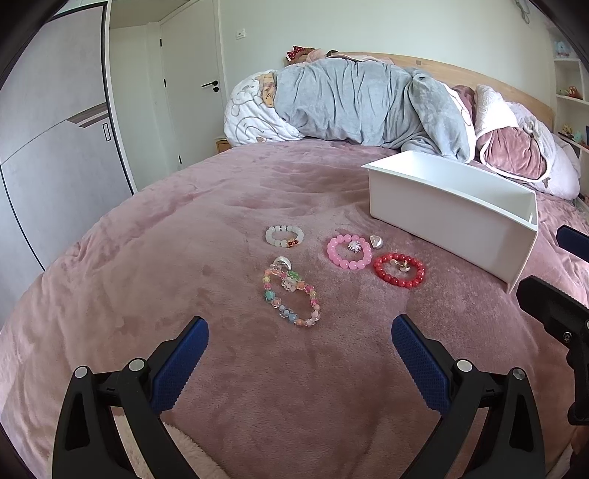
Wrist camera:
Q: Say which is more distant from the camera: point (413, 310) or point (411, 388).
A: point (413, 310)
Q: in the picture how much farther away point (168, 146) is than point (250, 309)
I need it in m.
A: ~1.888 m
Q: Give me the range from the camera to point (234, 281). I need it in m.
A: ~0.288 m
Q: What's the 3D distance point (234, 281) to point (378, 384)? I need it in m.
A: ~0.211 m
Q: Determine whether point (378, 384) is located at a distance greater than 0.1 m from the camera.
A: yes
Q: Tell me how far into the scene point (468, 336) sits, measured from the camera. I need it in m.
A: ~0.170 m
